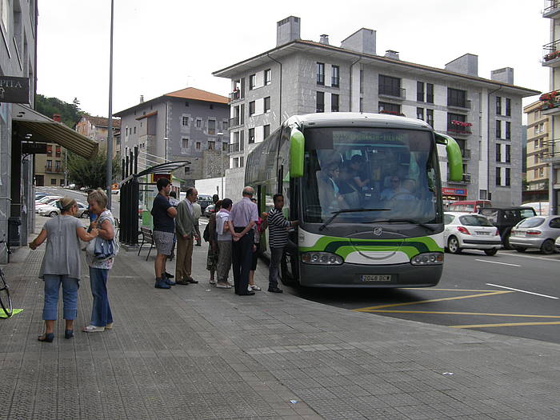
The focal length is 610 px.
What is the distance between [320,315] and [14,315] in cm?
410

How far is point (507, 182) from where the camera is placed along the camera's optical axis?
69188 millimetres

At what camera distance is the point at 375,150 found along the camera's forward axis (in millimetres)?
10625

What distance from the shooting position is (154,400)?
470cm

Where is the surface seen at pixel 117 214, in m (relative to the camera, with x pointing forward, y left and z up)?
(48.84, 13.09, -0.39)

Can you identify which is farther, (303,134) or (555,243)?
(555,243)

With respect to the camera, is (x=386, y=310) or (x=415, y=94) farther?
(x=415, y=94)

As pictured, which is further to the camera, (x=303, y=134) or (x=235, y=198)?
(x=235, y=198)

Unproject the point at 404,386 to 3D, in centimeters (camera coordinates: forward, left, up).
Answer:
(524, -107, -152)

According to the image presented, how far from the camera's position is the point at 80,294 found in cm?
989

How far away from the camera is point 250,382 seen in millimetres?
5297

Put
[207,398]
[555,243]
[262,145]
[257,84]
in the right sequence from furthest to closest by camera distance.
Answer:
[257,84]
[555,243]
[262,145]
[207,398]

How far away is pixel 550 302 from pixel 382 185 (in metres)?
3.95

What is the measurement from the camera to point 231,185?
65250 mm

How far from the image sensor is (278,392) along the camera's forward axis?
5.03m

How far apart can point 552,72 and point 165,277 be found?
1353 inches

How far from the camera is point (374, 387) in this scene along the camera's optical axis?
5.19m

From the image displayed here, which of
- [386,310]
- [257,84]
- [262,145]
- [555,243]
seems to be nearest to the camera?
[386,310]

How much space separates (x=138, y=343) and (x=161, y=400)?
1979 mm

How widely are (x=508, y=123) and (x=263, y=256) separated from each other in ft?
190

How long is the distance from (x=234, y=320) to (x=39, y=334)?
2472mm

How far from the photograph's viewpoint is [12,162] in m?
18.1

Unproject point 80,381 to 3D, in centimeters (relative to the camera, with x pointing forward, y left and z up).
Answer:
(511, 168, -144)
